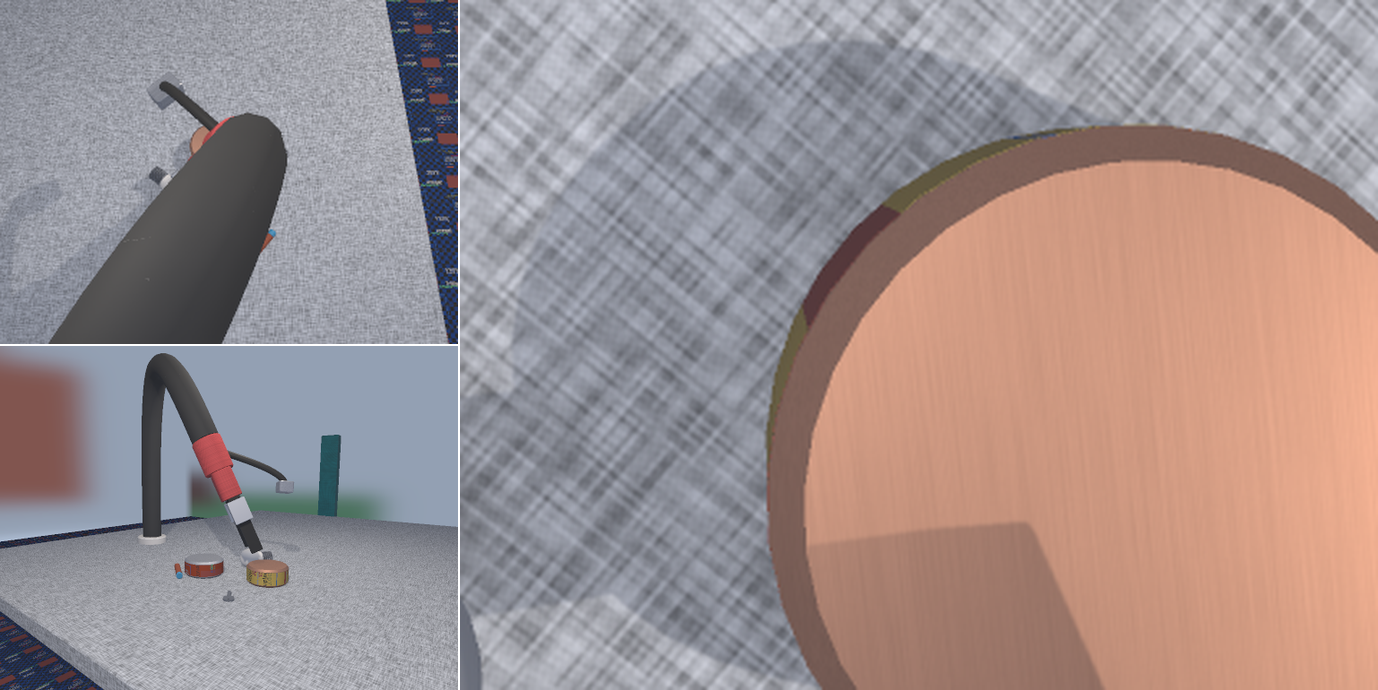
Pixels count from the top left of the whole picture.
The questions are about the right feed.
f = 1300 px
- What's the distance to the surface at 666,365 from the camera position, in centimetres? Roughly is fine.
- 17 cm
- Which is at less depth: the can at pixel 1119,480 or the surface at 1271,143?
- the can at pixel 1119,480
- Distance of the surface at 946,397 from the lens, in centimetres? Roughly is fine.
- 14 cm
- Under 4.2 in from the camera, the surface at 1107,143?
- no
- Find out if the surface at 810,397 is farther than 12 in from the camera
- no
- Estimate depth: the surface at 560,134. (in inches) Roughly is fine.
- 7 in
